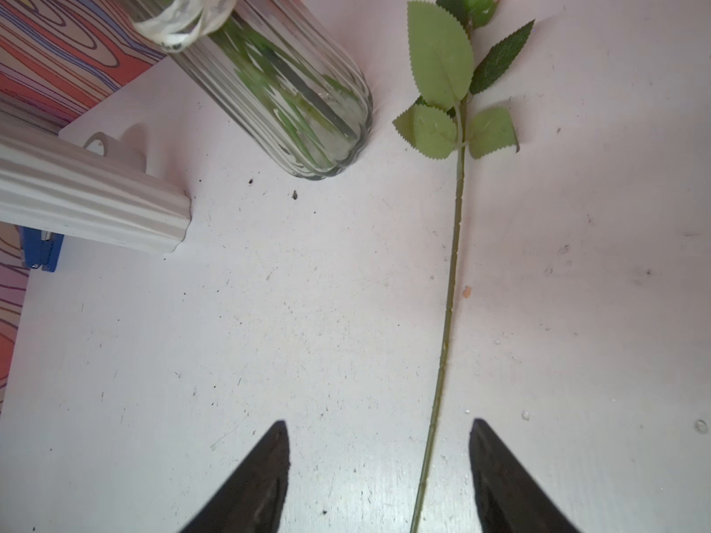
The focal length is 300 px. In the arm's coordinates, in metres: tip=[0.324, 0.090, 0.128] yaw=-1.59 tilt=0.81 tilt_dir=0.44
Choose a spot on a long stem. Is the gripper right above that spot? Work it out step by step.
Long stem: at (459, 108)
Going straight down, the gripper lands at: (456, 389)
Gap right in the picture ≈ 0.018 m
Gap up in the picture ≈ 0.170 m
Picture right, in the arm's axes = (cos(yaw), sin(yaw)) = (cos(-1.59), sin(-1.59)) = (-0.019, -1.000)
Picture up, in the arm's axes = (-sin(yaw), cos(yaw)) = (1.000, -0.019)
Move = gap right × picture right + gap up × picture up = 0.018 × (-0.019, -1.000) + 0.170 × (1.000, -0.019) = (0.170, -0.021) m
Goal = tip + move = (0.324, 0.090) + (0.170, -0.021) = (0.494, 0.069) m
Distance to move = √(0.170² + (-0.021)²) = 0.171 m
Lined up (within 0.02 m)? 0.171 ≥ 0.02, so no
